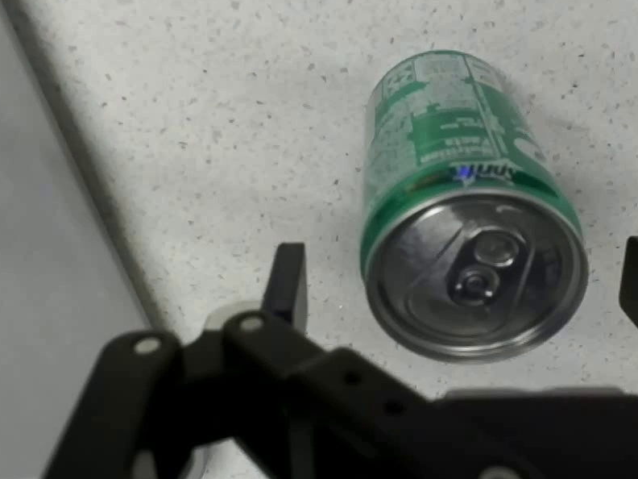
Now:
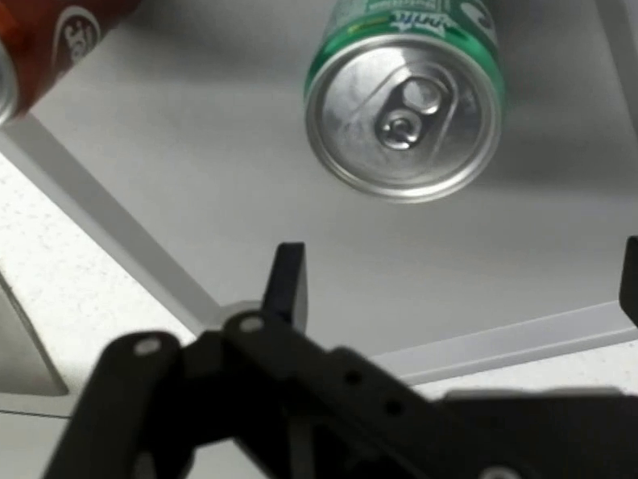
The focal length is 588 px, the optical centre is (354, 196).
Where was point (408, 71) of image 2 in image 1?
moved
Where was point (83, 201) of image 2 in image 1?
out of view
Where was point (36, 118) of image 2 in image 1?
out of view
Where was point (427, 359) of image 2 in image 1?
out of view
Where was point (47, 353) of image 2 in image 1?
out of view
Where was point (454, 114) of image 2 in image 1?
moved
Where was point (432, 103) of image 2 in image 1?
moved
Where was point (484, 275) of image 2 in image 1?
[1, 424]
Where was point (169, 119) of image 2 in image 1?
out of view
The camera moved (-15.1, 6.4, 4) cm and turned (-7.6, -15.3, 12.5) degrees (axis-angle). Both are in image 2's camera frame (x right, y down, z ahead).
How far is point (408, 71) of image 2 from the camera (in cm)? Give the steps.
Same point in image 1: it moved, so can't triangulate
Depth by eye ≈ 15.0 cm
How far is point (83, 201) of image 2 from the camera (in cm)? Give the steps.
Same point in image 1: out of view, so can't triangulate
Depth by eye ≈ 32.5 cm
